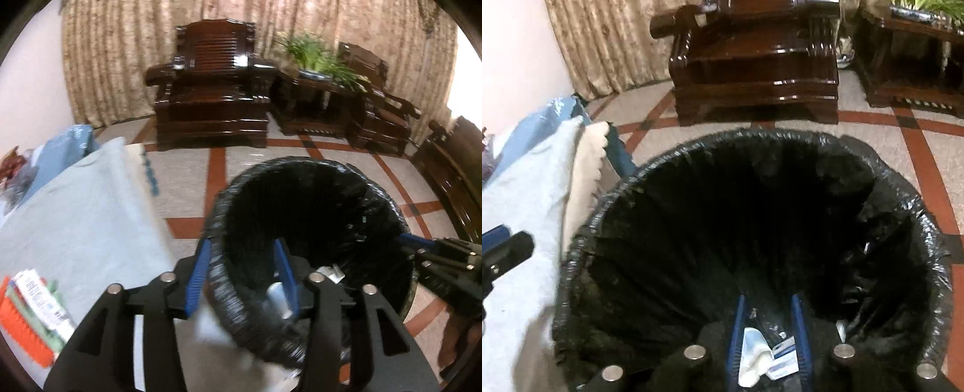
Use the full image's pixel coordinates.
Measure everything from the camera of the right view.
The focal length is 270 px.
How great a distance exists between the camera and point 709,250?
35.7 cm

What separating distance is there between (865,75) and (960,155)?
0.674 m

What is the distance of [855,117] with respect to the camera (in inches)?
46.73

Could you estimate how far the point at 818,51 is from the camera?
97.6cm

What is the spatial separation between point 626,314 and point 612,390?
23.5 centimetres

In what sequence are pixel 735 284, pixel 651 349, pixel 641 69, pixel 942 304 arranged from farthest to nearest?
pixel 641 69, pixel 735 284, pixel 651 349, pixel 942 304

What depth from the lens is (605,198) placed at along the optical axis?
288 mm

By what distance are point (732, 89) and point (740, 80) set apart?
2.33 inches

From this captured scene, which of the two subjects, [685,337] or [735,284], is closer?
[685,337]

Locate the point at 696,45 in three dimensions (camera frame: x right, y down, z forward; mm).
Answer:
(-159, -755, 1233)

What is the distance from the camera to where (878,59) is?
1.065 meters

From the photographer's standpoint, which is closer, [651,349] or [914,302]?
[914,302]

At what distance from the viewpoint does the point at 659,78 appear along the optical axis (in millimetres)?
2166

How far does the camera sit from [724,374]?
67mm

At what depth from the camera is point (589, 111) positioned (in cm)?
221.6

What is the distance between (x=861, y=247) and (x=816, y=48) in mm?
1030

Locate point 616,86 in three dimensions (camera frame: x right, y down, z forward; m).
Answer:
(-1.009, -1.024, 2.256)
